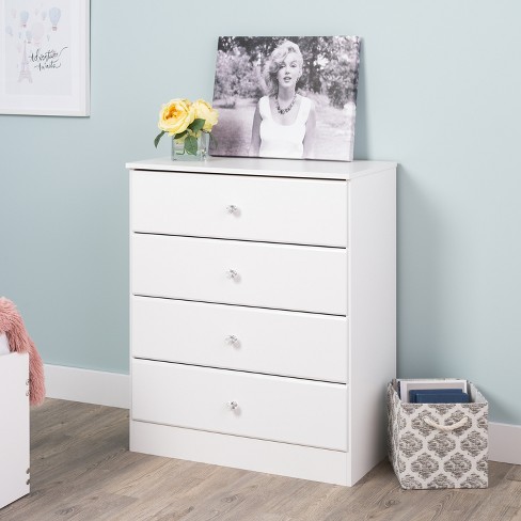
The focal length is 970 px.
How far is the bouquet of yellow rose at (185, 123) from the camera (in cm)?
282.2
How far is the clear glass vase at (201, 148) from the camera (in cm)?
285.5
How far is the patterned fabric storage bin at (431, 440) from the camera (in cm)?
259.4
